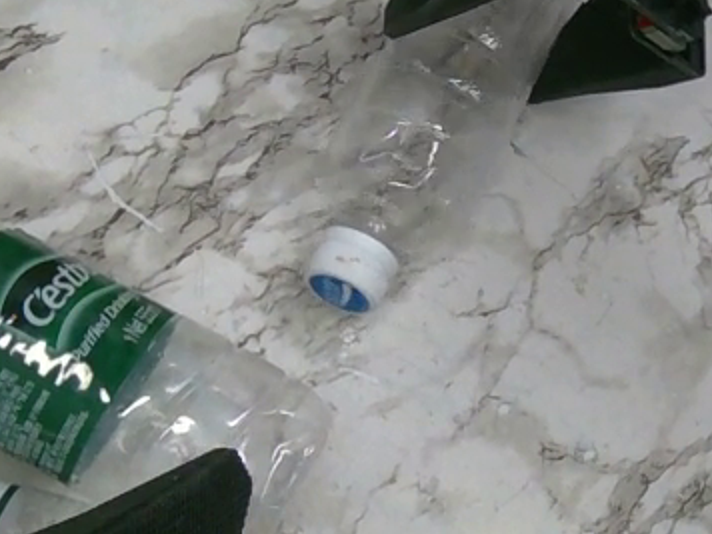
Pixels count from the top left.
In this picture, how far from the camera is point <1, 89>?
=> approx. 36.7 centimeters
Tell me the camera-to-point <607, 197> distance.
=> approx. 43.2 centimeters
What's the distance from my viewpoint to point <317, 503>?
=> approx. 33.5 centimeters
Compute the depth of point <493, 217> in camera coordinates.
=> approx. 40.8 centimeters
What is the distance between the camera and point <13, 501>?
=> approx. 26.4 centimeters
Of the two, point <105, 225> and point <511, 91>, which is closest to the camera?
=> point <105, 225>
